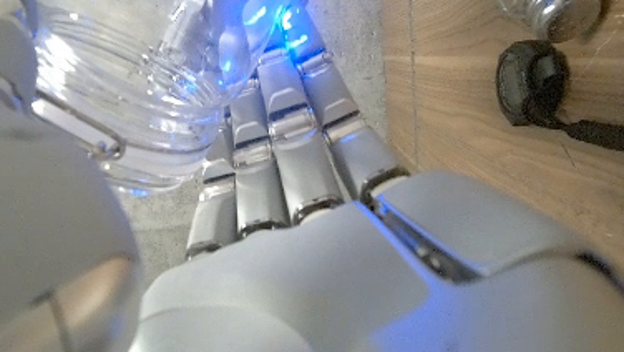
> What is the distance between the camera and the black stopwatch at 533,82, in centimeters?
30.6 centimeters.
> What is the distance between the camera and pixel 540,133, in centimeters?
34.0 centimeters.
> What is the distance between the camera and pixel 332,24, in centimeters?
85.0 centimeters.
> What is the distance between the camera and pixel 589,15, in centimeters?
25.6 centimeters.
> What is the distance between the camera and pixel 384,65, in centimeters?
88.0 centimeters.
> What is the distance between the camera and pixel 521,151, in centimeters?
37.1 centimeters.
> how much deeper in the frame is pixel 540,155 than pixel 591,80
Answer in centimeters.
6.7 centimeters.
